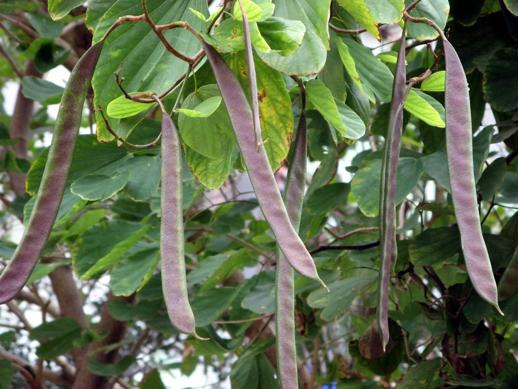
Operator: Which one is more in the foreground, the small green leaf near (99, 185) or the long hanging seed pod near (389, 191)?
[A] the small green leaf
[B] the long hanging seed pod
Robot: B
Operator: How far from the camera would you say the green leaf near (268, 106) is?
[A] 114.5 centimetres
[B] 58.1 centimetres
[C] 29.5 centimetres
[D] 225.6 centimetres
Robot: B
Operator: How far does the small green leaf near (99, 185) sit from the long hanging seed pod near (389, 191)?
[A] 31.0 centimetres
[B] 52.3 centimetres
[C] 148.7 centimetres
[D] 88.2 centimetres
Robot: A
